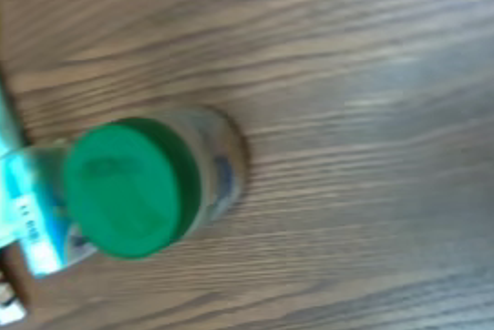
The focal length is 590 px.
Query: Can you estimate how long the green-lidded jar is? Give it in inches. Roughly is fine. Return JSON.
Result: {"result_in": 4}
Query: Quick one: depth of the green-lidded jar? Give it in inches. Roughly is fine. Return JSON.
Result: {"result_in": 10}
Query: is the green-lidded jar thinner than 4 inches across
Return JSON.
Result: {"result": true}
